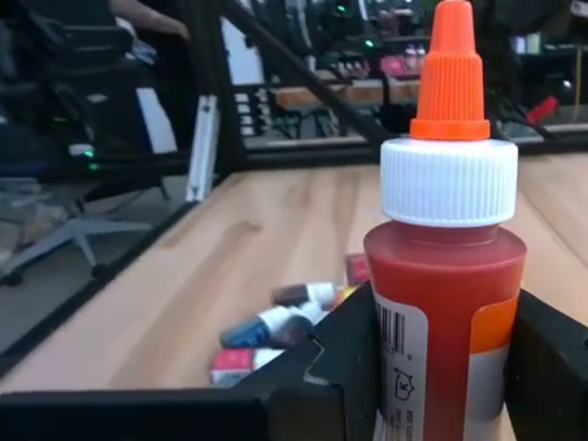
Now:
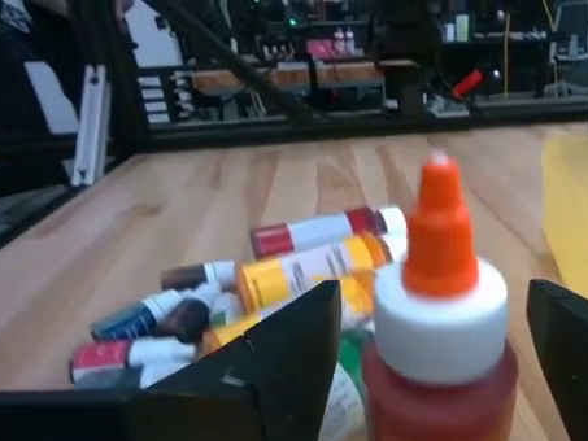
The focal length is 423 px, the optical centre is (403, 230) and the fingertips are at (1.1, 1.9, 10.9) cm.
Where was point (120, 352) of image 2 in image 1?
[247, 358]
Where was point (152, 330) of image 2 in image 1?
[267, 341]
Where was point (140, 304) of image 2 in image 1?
[257, 317]
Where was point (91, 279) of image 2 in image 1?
[211, 290]
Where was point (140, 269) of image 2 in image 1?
[250, 283]
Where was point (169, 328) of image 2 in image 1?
[283, 341]
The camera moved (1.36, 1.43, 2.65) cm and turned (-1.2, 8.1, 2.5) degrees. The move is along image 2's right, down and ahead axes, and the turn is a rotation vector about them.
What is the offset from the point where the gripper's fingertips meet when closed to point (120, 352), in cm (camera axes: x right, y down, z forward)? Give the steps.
Match in image 1: (247, 358)
Lens distortion: small
With the camera's turn undone = (247, 358) rotated by (1.2, -8.1, -2.5) degrees = (182, 365)
Shift in x = 182 - 120 = 62 px
Pixels from centre = 182 - 403 = -221 px
Depth = (focal length * move right - pixels from centre * move ahead) / shift = (423 * 1.36 - (-221) * 2.65) / 62 = (575.28 - (-585.65)) / 62 = 1160.93 / 62 = 18.7 cm
Right of the camera: about -12.7 cm
Down from the camera: about 5.5 cm
Offset = (right, down, depth) - fingertips = (-12.7, 5.5, 18.7) - (1.1, 1.9, 10.9) = (-13.8, 3.6, 7.8) cm
Is that point where the fingertips would close? no
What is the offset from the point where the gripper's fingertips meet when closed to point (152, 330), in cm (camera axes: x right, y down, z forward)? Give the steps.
Match in image 1: (267, 341)
Lens distortion: small
With the camera's turn undone = (267, 341) rotated by (1.2, -8.1, -2.5) degrees = (204, 345)
Shift in x = 204 - 152 = 52 px
Pixels from centre = 204 - 403 = -199 px
Depth = (focal length * move right - pixels from centre * move ahead) / shift = (423 * 1.36 - (-199) * 2.65) / 52 = (575.28 - (-527.35)) / 52 = 1102.63 / 52 = 21.2 cm
Right of the camera = (x - centre x) * depth / focal length = (152 - 403) * 21.2 / 423 = -12.6 cm
Down from the camera = (y - centre y) * depth / focal length = (330 - 230) * 21.2 / 423 = 5.0 cm
Offset = (right, down, depth) - fingertips = (-12.6, 5.0, 21.2) - (1.1, 1.9, 10.9) = (-13.7, 3.1, 10.3) cm
Is that point where the fingertips would close? no
